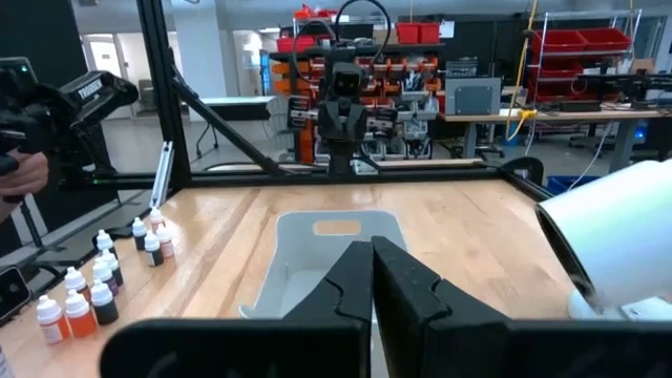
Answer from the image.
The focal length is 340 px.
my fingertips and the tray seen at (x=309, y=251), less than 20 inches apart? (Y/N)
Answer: Y
